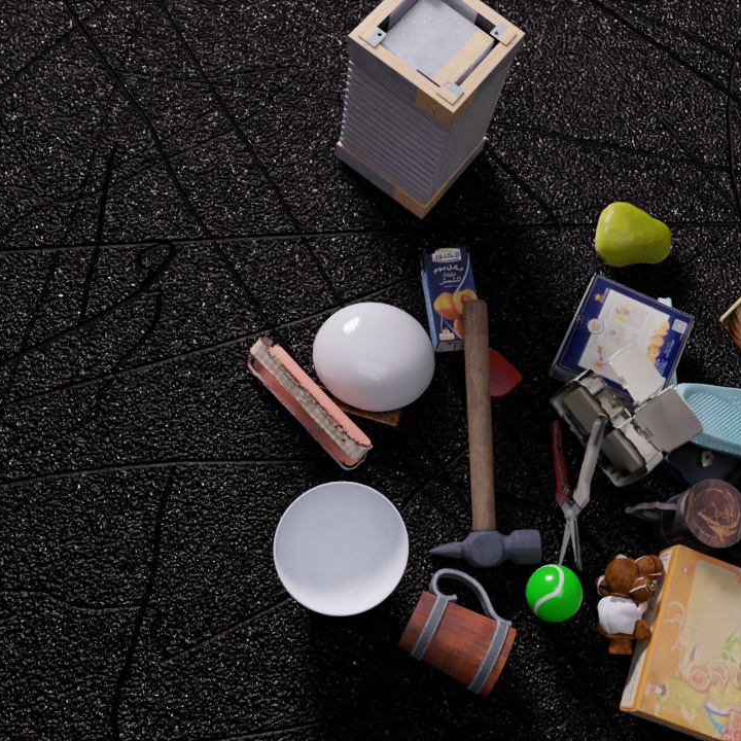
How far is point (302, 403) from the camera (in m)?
1.074
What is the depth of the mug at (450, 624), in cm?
105.8
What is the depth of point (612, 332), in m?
1.194
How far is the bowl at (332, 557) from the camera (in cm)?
105.1
